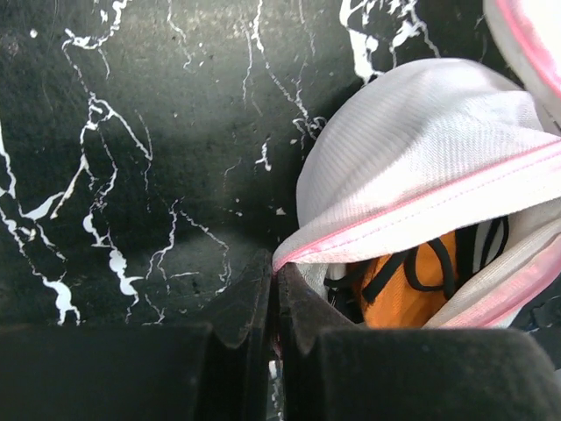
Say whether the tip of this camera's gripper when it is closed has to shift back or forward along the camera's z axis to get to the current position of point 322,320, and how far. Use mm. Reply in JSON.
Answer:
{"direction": "back", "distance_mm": 69}

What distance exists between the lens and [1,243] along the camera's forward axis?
18.8 centimetres

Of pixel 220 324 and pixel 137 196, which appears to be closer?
pixel 220 324

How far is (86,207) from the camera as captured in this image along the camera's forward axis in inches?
7.74

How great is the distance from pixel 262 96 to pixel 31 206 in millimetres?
132

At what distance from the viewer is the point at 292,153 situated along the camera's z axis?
0.740ft

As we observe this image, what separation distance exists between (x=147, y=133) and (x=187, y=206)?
4.4 centimetres

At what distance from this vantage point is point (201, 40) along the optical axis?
7.61 inches

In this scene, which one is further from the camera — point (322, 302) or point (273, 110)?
point (273, 110)

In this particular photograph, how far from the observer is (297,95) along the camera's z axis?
217 mm

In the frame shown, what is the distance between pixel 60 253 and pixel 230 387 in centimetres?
18.5

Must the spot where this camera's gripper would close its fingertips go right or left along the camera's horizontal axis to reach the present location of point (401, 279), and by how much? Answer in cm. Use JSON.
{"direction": "right", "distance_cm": 7.3}

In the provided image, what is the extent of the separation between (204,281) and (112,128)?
0.331ft

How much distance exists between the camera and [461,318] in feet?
0.616

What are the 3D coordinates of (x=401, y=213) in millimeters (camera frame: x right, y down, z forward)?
(41, 1, 126)

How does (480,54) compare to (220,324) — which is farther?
(480,54)

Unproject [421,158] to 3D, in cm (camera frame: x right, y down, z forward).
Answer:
(5.2, -1.9, 13.9)

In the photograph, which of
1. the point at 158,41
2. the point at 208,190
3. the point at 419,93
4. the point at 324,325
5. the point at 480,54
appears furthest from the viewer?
the point at 480,54

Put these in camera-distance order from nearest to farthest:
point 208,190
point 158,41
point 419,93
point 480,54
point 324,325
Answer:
point 324,325 → point 419,93 → point 158,41 → point 208,190 → point 480,54

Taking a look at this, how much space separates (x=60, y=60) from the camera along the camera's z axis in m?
0.176

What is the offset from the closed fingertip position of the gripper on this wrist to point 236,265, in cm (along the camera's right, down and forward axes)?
(-2.5, 1.5, 8.4)

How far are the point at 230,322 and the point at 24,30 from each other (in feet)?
0.566

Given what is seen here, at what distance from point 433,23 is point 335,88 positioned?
0.250ft

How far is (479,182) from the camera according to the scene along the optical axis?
134mm

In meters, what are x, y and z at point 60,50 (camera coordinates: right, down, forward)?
(-0.102, -0.074, 0.175)

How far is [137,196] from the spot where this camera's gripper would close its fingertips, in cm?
9.6

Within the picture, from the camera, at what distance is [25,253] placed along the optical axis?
19.3cm
